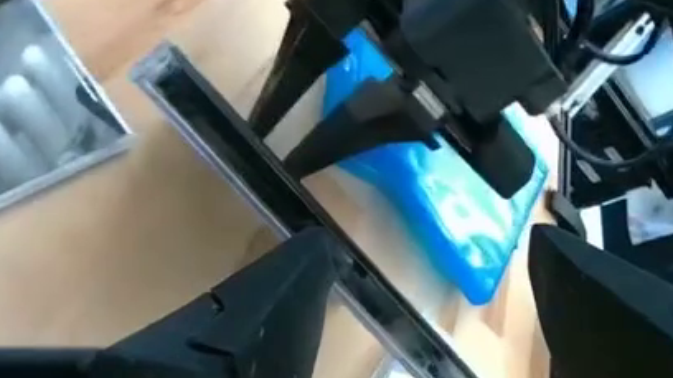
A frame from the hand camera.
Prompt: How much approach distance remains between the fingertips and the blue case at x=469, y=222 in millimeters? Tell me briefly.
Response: Approximately 176 mm.

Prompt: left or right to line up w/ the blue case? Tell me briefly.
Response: Right, no doubt.

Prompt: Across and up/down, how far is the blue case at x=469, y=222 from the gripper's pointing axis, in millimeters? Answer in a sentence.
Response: Move the gripper 38 mm right and 81 mm down.

